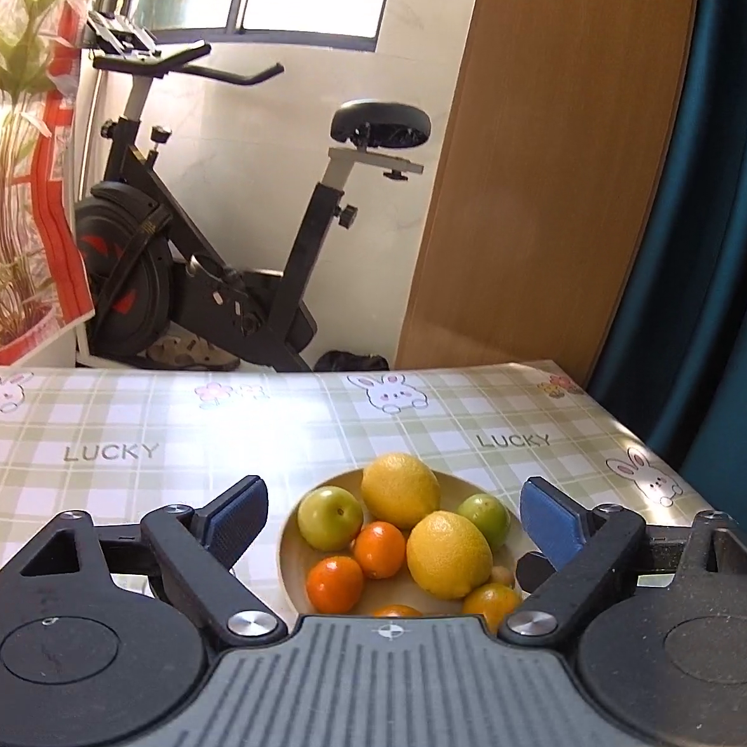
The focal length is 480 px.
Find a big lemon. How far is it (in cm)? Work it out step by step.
Position in the image: (449, 554)
Edges: (413, 578), (480, 532)
Size in the image = sqrt((480 - 413)^2 + (578 - 532)^2) = 81 px
True size: about 5.3 cm
Distance = focal length * true size / size in the image = 480 * 5.3 / 81 = 31.4 cm
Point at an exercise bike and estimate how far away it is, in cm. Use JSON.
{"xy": [131, 224], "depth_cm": 101.5}
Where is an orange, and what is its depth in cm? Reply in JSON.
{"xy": [332, 580], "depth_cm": 27.4}
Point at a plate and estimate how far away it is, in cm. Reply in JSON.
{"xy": [297, 557], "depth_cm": 30.5}
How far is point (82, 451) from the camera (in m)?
0.355
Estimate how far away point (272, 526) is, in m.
0.342
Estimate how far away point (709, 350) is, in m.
0.524
